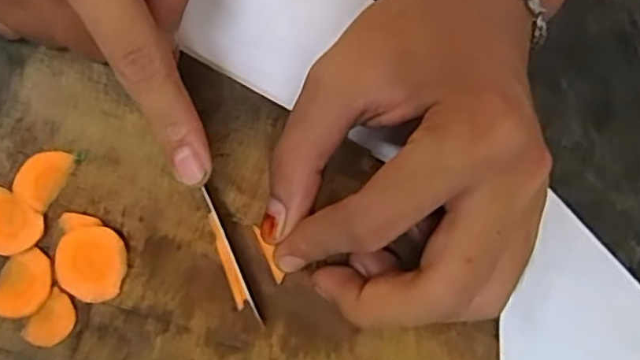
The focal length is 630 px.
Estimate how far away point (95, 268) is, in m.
0.233
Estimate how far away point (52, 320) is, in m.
0.231
